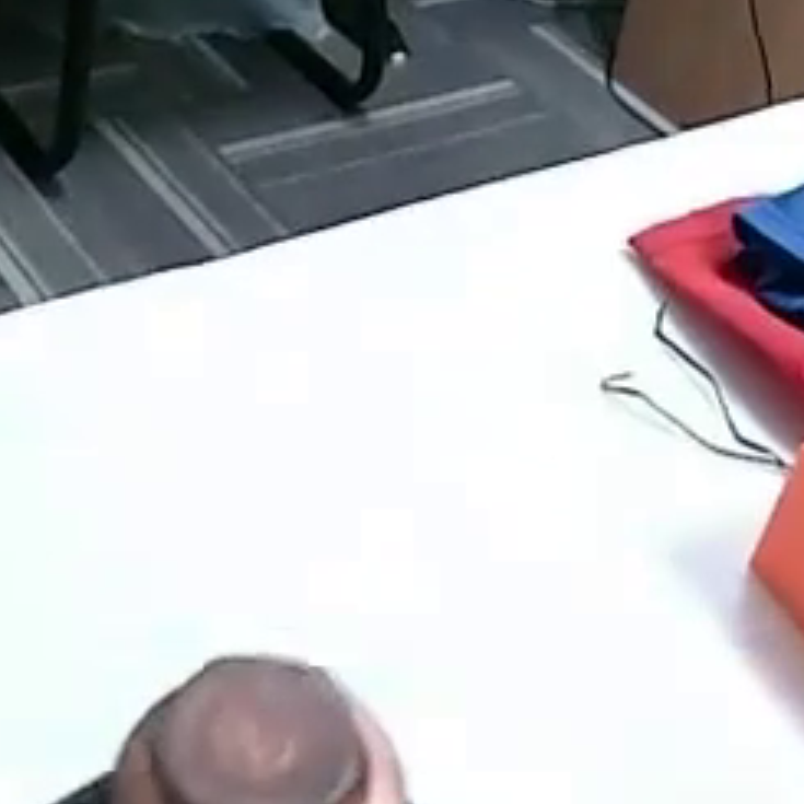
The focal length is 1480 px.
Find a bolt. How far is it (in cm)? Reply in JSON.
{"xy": [254, 743], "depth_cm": 11.7}
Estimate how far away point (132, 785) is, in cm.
11.9
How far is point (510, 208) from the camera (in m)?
0.567
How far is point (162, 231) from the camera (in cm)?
163.4
